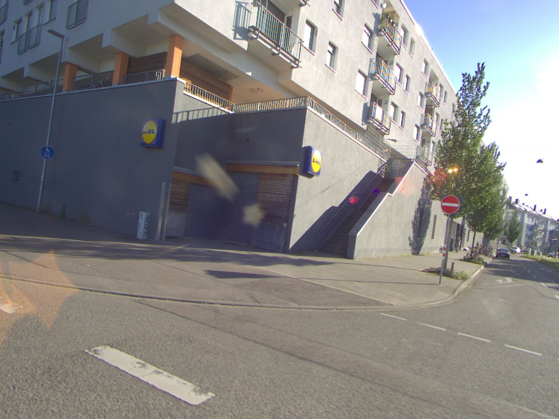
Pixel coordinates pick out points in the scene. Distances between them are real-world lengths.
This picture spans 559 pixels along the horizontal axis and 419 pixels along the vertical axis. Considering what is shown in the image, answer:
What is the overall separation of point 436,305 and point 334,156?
879cm

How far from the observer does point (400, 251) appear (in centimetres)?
2026

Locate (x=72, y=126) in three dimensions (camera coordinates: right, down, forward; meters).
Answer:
(-9.38, -3.64, 16.18)

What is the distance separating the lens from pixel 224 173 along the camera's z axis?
1572cm

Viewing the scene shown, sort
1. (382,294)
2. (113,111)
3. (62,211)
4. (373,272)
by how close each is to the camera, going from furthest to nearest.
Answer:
(62,211), (113,111), (373,272), (382,294)

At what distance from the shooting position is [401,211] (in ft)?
63.4

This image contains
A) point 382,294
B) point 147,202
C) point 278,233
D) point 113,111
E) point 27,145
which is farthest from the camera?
point 27,145

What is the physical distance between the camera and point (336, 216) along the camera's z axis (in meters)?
16.4

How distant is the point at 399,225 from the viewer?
19.3 meters

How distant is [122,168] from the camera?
13.7 metres

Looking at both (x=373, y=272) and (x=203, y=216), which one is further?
(x=203, y=216)

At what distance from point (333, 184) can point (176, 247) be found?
25.3 feet

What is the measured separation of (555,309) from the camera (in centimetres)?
984

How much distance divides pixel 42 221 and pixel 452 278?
1631cm

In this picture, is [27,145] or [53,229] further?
[27,145]

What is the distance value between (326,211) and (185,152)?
6.44 m

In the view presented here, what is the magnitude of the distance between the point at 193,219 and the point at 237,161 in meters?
3.10

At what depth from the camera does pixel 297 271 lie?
9.93 metres

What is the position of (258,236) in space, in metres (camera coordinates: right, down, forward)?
(-0.85, 1.07, 14.24)

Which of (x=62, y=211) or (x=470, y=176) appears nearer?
(x=470, y=176)

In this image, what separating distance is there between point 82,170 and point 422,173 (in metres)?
19.6

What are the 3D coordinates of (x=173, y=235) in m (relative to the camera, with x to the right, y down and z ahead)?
(-4.20, 1.00, 13.83)

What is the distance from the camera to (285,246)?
13328 millimetres
